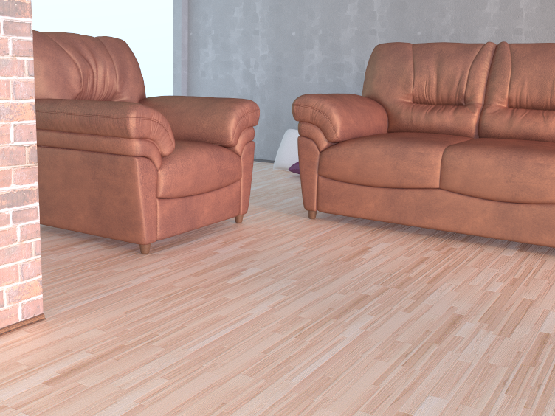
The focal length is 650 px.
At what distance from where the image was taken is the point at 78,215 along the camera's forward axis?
283 cm

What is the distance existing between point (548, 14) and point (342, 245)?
8.04 ft

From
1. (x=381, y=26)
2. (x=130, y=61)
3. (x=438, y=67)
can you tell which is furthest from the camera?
(x=381, y=26)

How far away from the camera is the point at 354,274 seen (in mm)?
2546

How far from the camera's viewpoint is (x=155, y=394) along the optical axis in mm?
1568

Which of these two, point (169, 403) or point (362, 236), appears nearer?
point (169, 403)

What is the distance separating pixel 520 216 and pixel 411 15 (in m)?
2.35

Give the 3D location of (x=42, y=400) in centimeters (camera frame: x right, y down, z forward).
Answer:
(-54, 45, 152)

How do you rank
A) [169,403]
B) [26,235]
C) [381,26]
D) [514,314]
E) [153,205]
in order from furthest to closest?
[381,26], [153,205], [514,314], [26,235], [169,403]

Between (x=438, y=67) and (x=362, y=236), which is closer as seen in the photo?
(x=362, y=236)

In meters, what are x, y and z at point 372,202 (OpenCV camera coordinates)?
(0.47, -0.03, 3.24)

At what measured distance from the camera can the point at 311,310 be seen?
215 centimetres

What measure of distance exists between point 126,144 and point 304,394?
137cm

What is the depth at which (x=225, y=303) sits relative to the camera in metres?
2.19

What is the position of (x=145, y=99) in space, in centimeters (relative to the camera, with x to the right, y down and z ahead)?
(-71, -58, 350)

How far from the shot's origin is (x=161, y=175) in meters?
2.70

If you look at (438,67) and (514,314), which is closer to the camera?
(514,314)

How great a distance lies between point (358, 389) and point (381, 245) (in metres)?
1.41

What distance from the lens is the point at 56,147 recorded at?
278cm

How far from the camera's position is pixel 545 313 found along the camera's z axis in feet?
7.14

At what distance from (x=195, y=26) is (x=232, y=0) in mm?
437

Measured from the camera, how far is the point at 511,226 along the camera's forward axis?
2.91 m

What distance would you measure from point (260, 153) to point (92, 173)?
2989 millimetres
